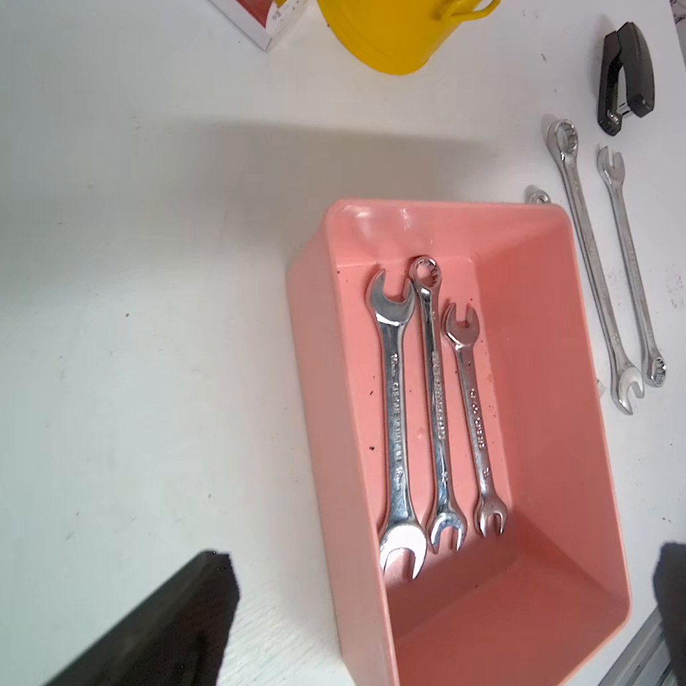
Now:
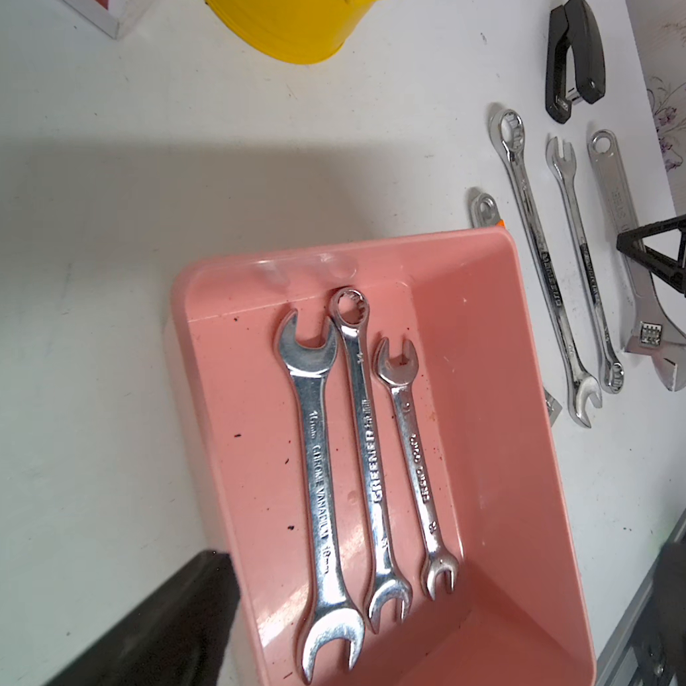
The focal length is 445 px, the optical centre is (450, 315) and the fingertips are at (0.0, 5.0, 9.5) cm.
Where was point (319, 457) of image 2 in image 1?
[397, 393]
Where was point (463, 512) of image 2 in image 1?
[512, 468]
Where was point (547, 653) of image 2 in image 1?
[592, 595]
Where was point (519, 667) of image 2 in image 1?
[562, 602]
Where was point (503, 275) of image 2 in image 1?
[559, 250]
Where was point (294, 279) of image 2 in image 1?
[383, 244]
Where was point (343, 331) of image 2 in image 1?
[420, 291]
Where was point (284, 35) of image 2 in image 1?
[386, 50]
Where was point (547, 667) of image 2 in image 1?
[591, 607]
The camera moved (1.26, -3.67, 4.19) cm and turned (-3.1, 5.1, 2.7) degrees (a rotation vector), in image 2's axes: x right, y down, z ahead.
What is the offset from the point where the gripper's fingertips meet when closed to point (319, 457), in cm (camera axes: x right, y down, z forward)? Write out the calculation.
Match in image 1: (397, 393)
Lens distortion: small
Without the rotation = (397, 393) rotated by (3.1, -5.1, -2.7) degrees = (360, 373)
Shift in y = 373 - 457 = -84 px
Pixels from centre = 373 - 315 = 58 px
Depth = (focal length * move down - pixels from centre * move ahead) / shift = (445 * (-3.67) - 58 * 4.19) / (-84) = (-1633.15 - 243.02) / (-84) = -1876.17 / (-84) = 22.3 cm
Right of the camera ≈ -6.6 cm
Down from the camera ≈ 6.7 cm
From the fingertips = (right, down, depth) - fingertips = (-6.6, 6.7, 22.3) - (0.0, 5.0, 9.5) = (-6.6, 1.7, 12.8) cm
Is that point where the fingertips would close? no
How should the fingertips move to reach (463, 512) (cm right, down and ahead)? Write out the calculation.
Match in image 1: (512, 468)
Lens distortion: small
Without the rotation = (512, 468) rotated by (3.1, -5.1, -2.7) degrees = (478, 438)
Shift in y = 438 - 512 = -74 px
Pixels from centre = 438 - 315 = 123 px
Depth = (focal length * move down - pixels from centre * move ahead) / shift = (445 * (-3.67) - 123 * 4.19) / (-74) = (-1633.15 - 515.37) / (-74) = -2148.52 / (-74) = 29.0 cm
Right of the camera ≈ 0.8 cm
Down from the camera ≈ 12.0 cm
From the fingertips = (right, down, depth) - fingertips = (0.8, 12.0, 29.0) - (0.0, 5.0, 9.5) = (0.8, 7.0, 19.5) cm
Is that point where the fingertips would close? no
